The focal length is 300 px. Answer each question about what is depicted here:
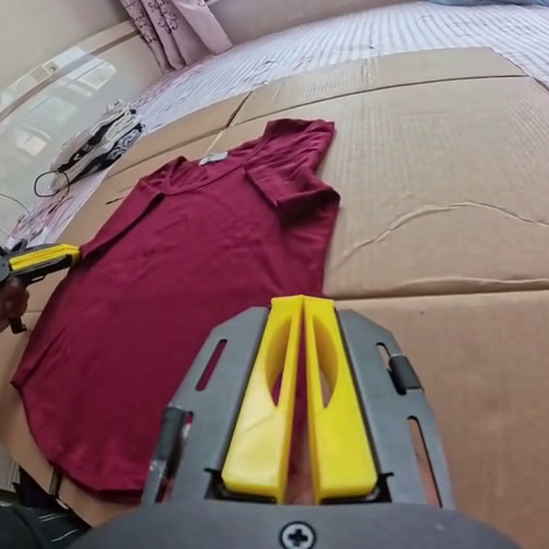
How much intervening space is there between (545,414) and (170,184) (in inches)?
36.24

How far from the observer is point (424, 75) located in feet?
2.381

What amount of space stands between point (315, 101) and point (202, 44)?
9.328 ft

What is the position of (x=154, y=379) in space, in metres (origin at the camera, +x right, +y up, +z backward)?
(-0.177, -0.149, -0.408)

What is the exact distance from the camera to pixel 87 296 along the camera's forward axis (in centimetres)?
63.3

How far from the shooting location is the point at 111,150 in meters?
1.500

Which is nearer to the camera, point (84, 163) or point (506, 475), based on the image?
point (506, 475)

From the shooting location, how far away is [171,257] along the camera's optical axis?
57.5cm

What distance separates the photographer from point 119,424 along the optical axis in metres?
0.388

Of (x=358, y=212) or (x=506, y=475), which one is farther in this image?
(x=358, y=212)

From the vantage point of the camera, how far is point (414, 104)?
621 mm

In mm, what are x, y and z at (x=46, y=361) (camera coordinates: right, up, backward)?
(-520, -182, -562)

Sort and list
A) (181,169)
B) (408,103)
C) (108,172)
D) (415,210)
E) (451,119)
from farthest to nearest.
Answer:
(108,172)
(181,169)
(408,103)
(451,119)
(415,210)

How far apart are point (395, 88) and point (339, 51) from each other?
2.737 feet

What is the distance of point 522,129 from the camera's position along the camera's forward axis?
0.433 metres

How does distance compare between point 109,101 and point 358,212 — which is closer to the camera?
point 358,212

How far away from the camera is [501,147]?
42.5 cm

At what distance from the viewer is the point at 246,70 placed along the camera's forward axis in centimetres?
168.6

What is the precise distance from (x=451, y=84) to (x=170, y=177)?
827mm

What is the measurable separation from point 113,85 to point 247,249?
9.808ft

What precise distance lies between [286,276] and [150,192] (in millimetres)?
607

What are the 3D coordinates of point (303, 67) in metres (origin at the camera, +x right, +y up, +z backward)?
(0.120, 0.979, -1.262)

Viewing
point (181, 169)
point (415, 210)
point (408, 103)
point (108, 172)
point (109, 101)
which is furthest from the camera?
point (109, 101)
